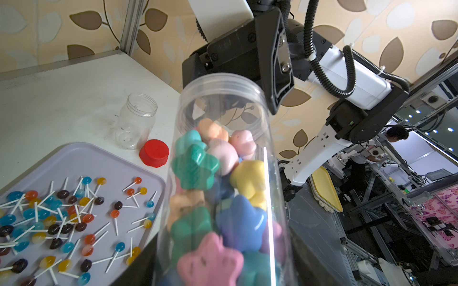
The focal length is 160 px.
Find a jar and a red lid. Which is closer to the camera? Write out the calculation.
Jar: at (137, 118), depth ~ 35.6 cm
Red lid: at (155, 150), depth ~ 42.5 cm
Compare the depths: 35.6 < 42.5
Answer: jar
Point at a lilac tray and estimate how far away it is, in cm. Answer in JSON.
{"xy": [80, 159], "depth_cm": 33.6}
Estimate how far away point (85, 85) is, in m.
0.456
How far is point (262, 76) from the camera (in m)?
0.126
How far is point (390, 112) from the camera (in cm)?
32.9
